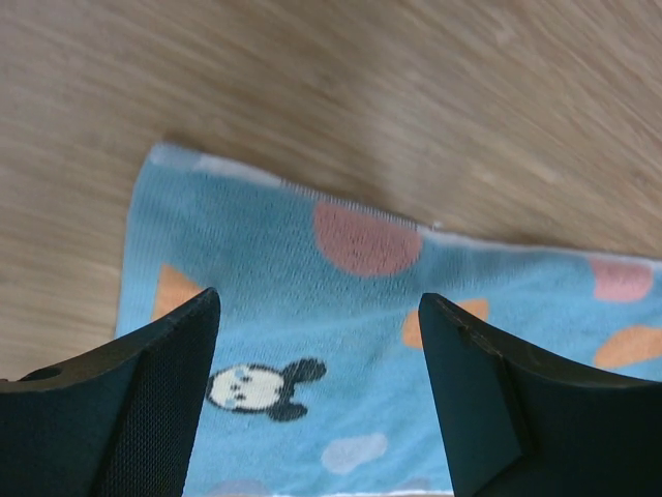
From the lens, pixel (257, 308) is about 17.3 cm away.
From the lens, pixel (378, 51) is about 12.4 cm away.
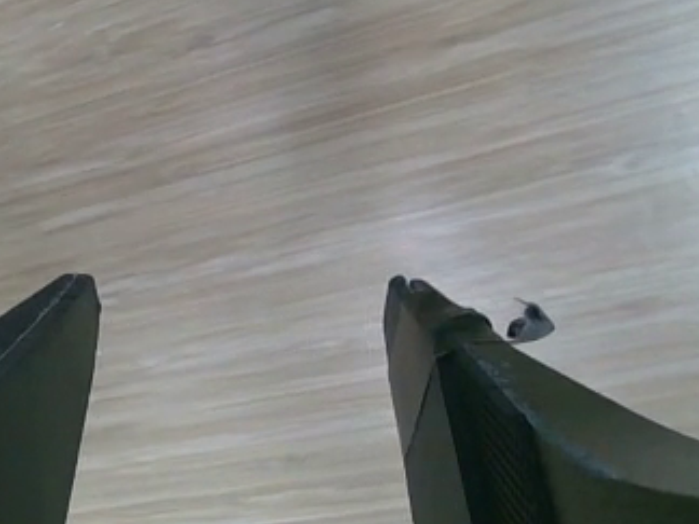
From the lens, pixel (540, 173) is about 26.8 cm away.
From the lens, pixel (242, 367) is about 30.4 cm away.
